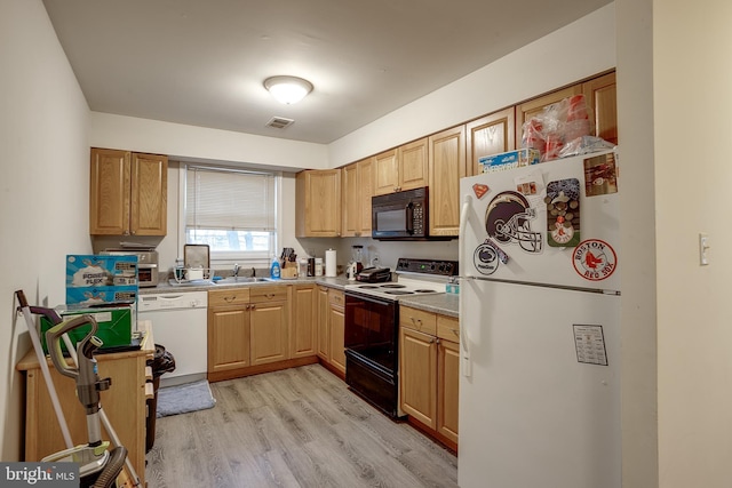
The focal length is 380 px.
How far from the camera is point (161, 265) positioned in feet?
13.1

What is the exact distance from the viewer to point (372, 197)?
3.67 m

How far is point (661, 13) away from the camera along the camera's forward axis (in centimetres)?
123

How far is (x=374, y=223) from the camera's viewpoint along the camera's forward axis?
3.60 meters

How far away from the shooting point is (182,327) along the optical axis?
135 inches

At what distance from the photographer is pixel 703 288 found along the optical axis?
1416mm

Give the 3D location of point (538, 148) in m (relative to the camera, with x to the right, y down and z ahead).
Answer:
(0.87, -0.49, 1.91)

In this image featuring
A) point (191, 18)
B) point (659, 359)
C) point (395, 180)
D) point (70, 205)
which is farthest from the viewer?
point (395, 180)

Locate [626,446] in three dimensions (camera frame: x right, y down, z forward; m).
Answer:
(0.87, 0.68, 1.26)

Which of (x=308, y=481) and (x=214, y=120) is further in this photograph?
(x=214, y=120)

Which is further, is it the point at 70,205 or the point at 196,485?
the point at 70,205

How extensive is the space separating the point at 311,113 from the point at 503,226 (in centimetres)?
237

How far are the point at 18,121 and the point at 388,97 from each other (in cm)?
235

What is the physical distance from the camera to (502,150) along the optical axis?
2.37m

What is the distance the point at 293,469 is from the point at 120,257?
1.54 meters

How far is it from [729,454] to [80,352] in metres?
2.55

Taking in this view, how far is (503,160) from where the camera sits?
1.84m

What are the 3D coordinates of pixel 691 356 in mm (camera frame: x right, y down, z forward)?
(1158, 399, 1340)

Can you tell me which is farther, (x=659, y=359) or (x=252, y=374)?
(x=252, y=374)

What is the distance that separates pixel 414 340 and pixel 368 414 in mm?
772

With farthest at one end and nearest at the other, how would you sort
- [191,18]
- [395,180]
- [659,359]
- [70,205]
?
[395,180], [70,205], [191,18], [659,359]

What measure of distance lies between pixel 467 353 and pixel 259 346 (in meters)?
2.46

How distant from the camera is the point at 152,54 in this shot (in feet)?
7.81
